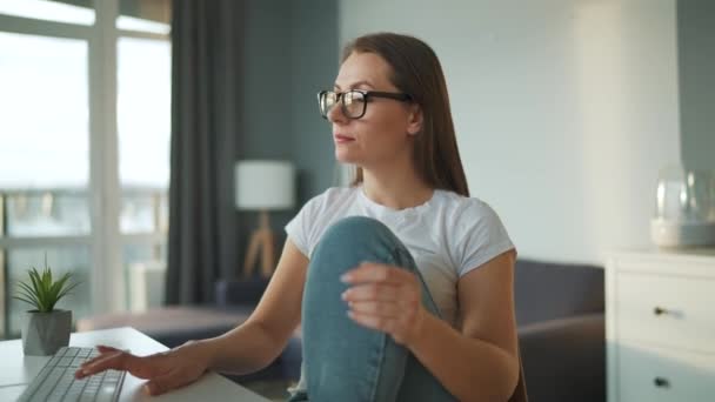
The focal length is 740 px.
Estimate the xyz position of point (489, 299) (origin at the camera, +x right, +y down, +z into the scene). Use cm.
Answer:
(23, 17, 129)

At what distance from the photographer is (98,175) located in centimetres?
498

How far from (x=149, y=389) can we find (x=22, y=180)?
4.07 metres

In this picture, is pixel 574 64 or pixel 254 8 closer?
pixel 574 64

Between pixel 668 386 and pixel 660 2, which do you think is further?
pixel 660 2

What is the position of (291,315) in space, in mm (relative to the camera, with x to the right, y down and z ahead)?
(-137, 237, 1526)

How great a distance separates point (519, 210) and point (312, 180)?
211 centimetres

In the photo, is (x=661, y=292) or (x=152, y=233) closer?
(x=661, y=292)

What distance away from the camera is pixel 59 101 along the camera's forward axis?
4.88 metres

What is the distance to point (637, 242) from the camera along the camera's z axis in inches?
122

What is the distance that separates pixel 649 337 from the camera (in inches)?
95.7

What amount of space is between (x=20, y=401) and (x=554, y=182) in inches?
113

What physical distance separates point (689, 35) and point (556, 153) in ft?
2.71

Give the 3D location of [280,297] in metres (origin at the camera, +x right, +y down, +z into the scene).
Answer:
(-0.16, 0.20, 1.52)

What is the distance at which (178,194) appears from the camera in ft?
16.7

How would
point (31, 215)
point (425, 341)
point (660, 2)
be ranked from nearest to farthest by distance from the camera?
1. point (425, 341)
2. point (660, 2)
3. point (31, 215)

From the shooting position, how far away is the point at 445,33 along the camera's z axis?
13.7 feet

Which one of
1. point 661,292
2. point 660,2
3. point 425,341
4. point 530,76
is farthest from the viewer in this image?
point 530,76

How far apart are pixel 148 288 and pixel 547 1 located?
128 inches

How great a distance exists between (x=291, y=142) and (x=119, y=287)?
1.67 metres

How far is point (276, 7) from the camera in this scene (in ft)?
18.6

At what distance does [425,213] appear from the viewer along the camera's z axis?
144 centimetres

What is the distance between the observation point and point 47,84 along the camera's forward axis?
4.84m
